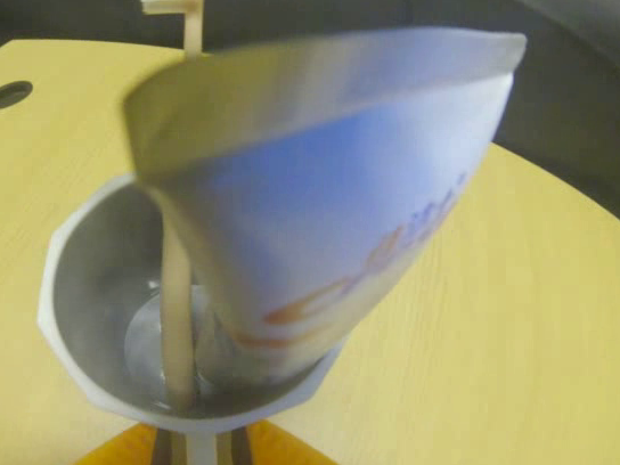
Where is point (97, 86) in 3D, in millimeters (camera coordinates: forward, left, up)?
(298, 201, 175)

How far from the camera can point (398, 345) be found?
213mm

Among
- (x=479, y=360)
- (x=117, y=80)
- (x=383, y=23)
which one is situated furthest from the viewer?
(x=383, y=23)

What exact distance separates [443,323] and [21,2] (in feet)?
2.355

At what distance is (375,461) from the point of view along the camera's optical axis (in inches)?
6.56

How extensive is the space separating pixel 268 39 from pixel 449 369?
0.426m

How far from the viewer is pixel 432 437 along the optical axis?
0.184 metres

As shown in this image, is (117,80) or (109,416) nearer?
(109,416)

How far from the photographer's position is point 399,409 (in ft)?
0.620

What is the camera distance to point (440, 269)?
0.258m

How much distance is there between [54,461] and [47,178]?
222mm

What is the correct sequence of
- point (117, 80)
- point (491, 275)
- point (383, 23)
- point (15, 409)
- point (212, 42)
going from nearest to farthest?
point (15, 409)
point (491, 275)
point (117, 80)
point (383, 23)
point (212, 42)

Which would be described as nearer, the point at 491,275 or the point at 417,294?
the point at 417,294

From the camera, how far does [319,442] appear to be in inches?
6.56

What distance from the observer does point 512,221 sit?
31.4cm

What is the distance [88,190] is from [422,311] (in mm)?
248

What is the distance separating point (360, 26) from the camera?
1.173ft

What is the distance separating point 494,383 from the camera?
8.49 inches

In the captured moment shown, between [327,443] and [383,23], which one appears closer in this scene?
[327,443]

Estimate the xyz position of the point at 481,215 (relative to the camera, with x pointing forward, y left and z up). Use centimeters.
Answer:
(30.5, -15.7, 1.8)

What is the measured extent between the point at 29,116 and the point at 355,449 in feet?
1.299

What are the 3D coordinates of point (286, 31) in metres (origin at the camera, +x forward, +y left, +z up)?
(0.380, 0.008, 0.271)

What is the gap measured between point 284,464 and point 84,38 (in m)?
0.623
